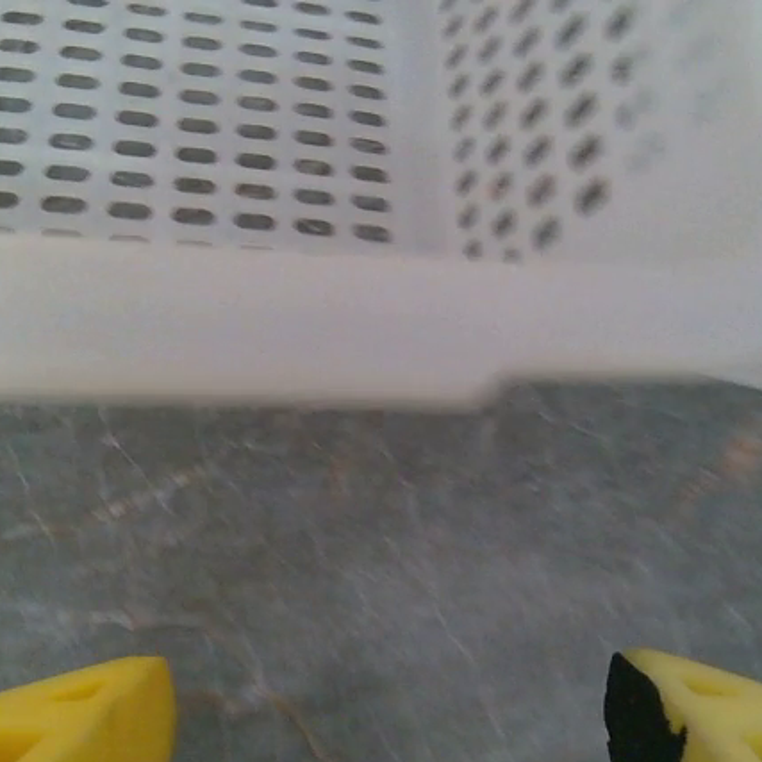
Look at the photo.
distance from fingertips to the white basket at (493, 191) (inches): 5.1
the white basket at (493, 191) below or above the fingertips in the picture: above
